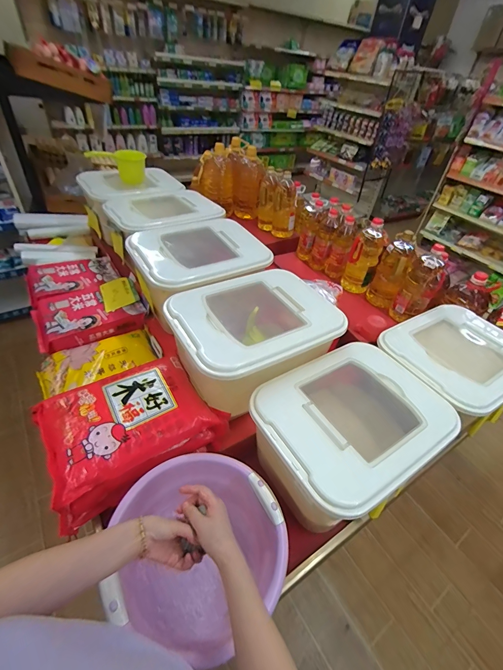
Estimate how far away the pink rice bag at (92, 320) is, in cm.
117.5
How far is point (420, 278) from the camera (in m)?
1.05
